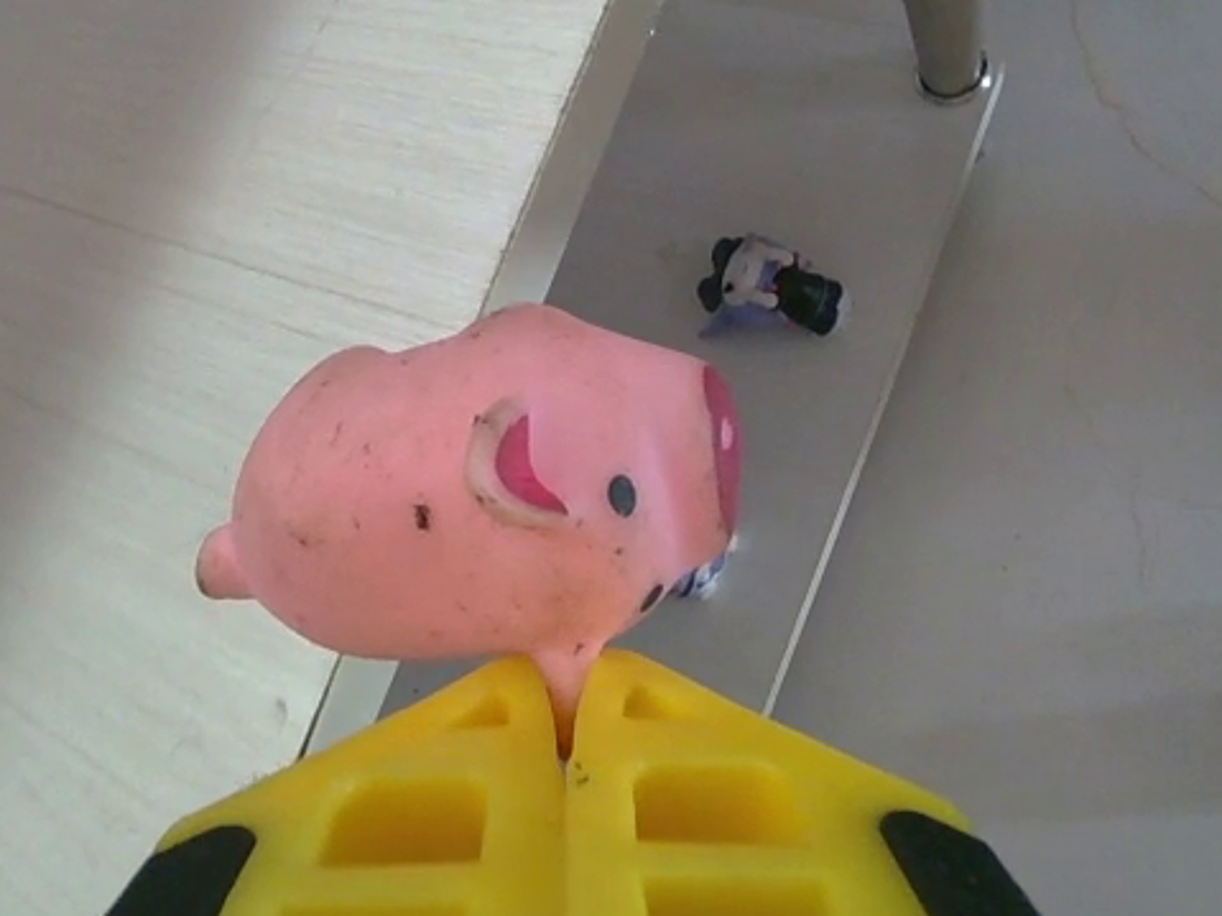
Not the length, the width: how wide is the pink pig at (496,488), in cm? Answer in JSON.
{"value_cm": 4.1}
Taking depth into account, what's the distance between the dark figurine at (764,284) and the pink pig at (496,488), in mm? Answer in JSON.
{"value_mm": 330}
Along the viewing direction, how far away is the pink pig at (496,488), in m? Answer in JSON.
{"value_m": 0.083}
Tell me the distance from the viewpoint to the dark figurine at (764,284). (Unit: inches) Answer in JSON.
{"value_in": 15.7}
